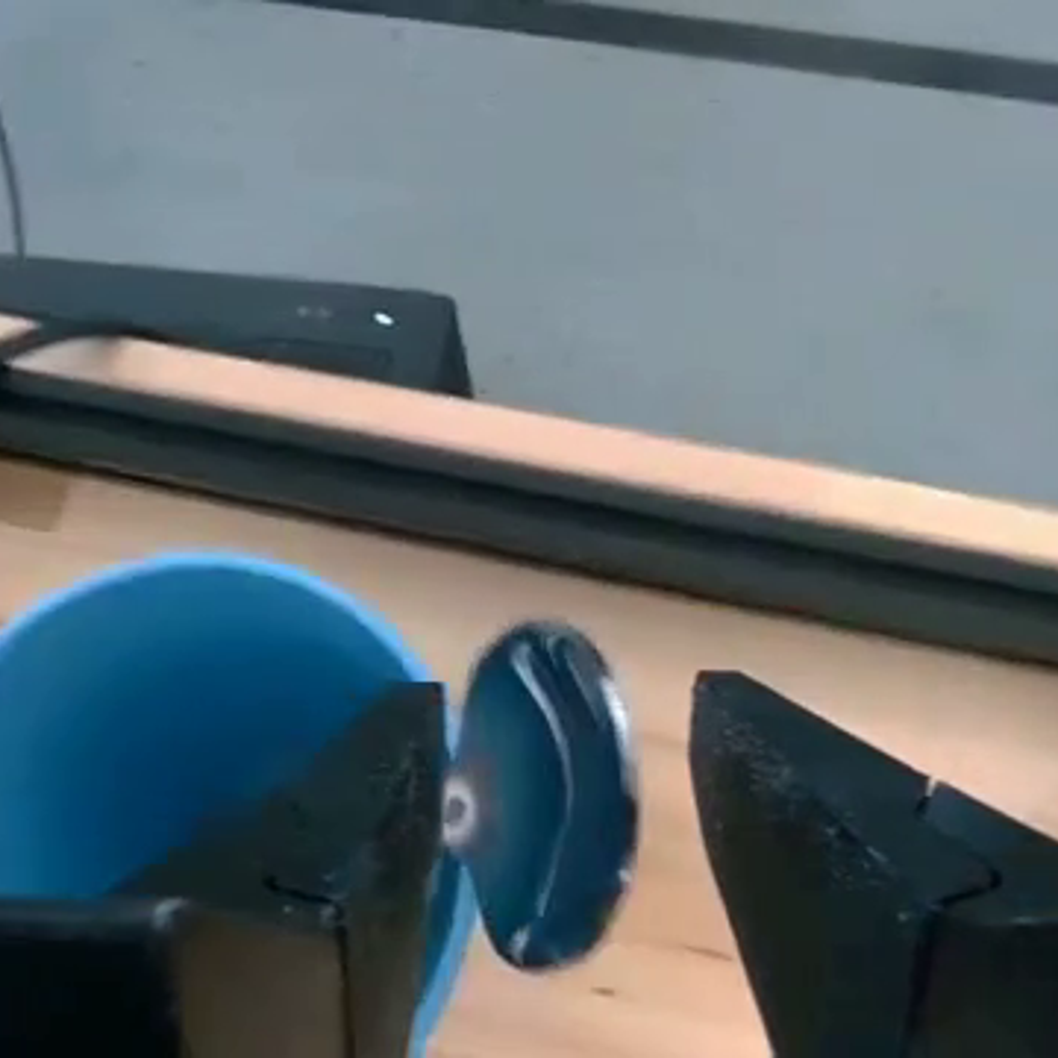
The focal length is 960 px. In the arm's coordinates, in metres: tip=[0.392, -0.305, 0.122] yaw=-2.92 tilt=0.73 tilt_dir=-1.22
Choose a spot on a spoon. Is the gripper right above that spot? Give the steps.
Spoon: at (542, 789)
Spot straight below the gripper: (586, 734)
Offset right in the picture ≈ -0.006 m
Offset up in the picture ≈ -0.007 m
Picture right, in the arm's axes = (cos(yaw), sin(yaw)) = (cos(-2.92), sin(-2.92)) = (-0.976, -0.220)
Picture up, in the arm's axes = (-sin(yaw), cos(yaw)) = (0.220, -0.976)
Move = offset right · picture right + offset up · picture up = -0.006 · (-0.976, -0.220) + (-0.007) · (0.220, -0.976) = (0.004, 0.008) m
Goal = tip + move = (0.392, -0.305) + (0.004, 0.008) = (0.396, -0.297) m
Length of the move = √(0.004² + 0.008²) = 0.009 m
Lined up (within 0.02 m)? 0.009 < 0.02, so yes
